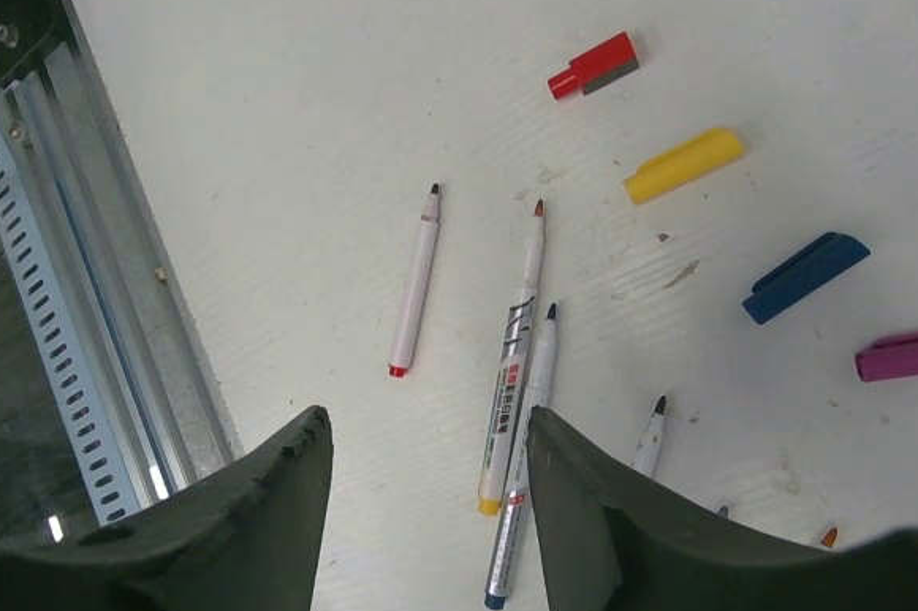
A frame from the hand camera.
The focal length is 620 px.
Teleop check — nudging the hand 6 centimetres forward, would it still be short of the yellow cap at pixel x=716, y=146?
Yes
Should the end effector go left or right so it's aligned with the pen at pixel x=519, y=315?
right
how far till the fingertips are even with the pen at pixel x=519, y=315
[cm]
9.4
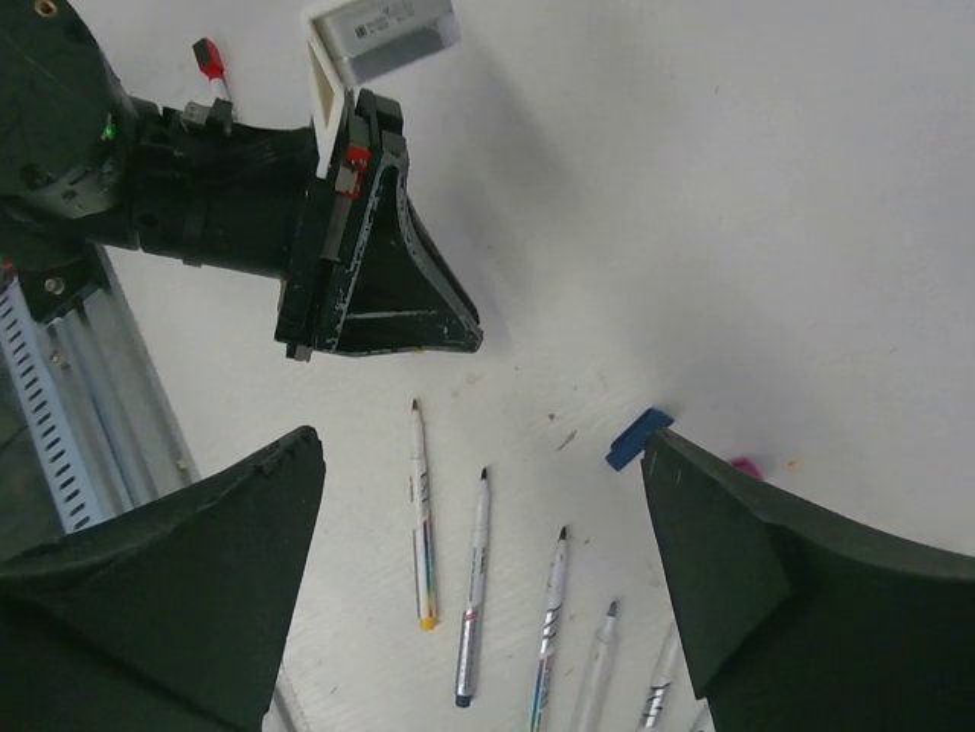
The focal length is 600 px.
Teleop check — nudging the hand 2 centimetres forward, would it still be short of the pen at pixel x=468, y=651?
No
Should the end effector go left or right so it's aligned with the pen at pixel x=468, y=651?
left
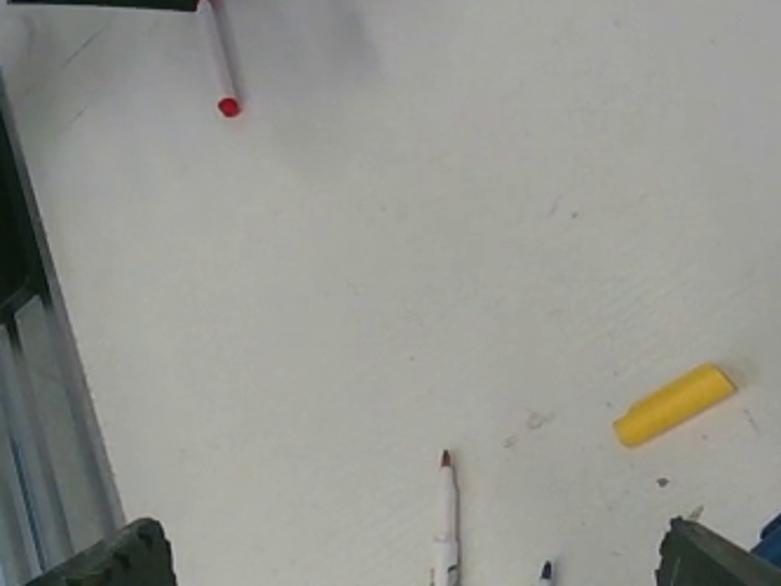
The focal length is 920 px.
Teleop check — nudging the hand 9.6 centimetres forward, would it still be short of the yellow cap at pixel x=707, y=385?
Yes
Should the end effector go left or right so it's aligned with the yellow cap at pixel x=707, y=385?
right
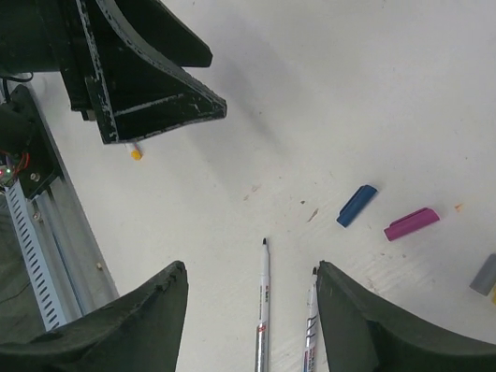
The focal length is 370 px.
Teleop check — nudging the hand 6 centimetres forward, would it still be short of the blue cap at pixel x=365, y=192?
Yes
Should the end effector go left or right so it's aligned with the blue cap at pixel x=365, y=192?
right
